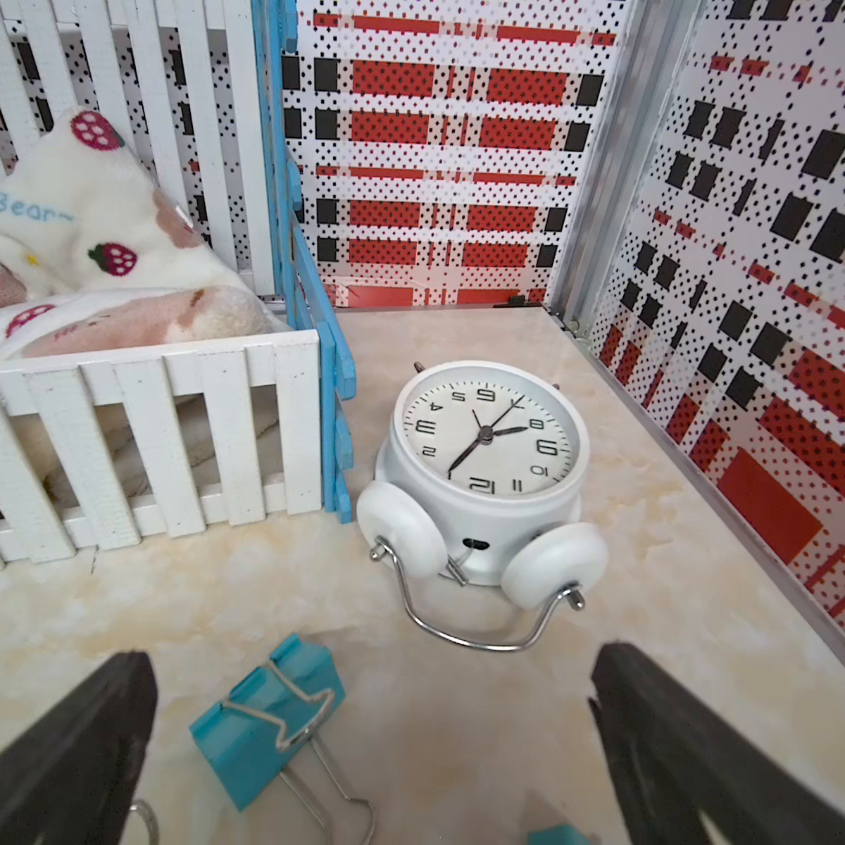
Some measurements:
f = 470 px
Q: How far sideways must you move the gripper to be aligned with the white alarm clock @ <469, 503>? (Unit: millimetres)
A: right by 44 mm
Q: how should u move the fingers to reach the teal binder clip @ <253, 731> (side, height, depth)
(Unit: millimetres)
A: left by 41 mm, down by 76 mm, forward by 38 mm
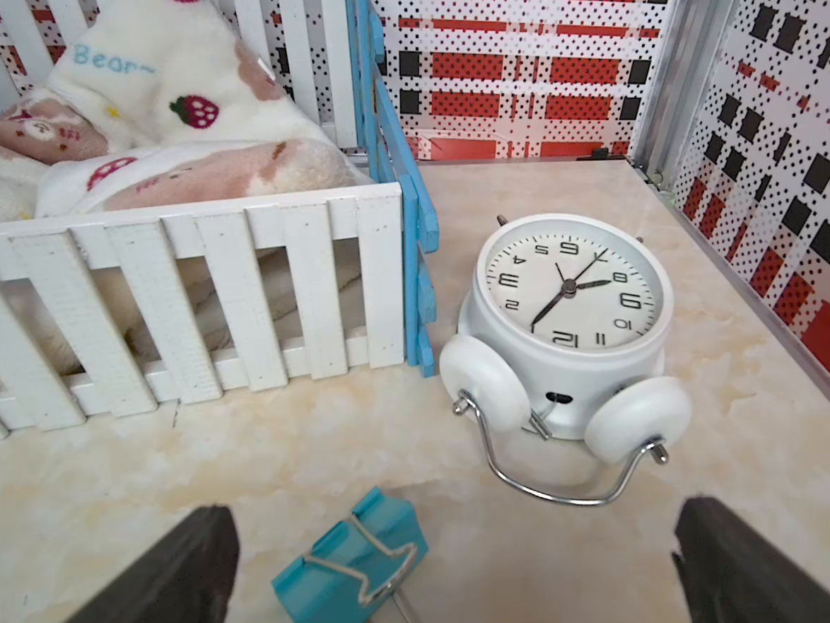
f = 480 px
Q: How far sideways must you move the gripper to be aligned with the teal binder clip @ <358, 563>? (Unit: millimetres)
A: left by 34 mm
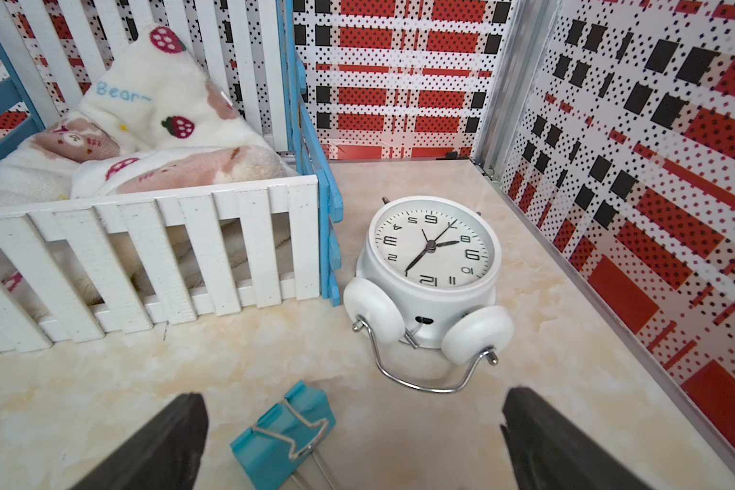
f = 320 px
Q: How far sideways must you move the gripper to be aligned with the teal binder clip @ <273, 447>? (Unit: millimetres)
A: left by 40 mm
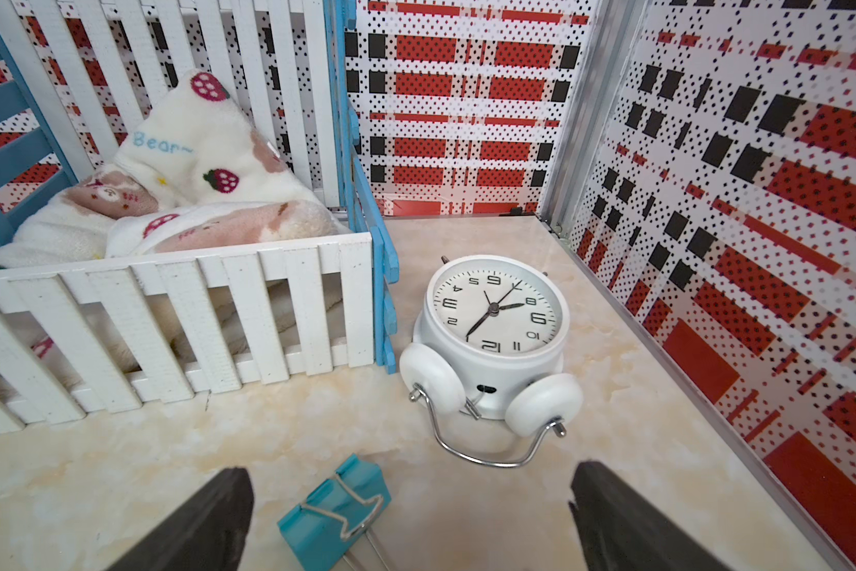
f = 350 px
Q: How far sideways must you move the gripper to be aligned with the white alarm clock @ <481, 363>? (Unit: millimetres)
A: right by 45 mm
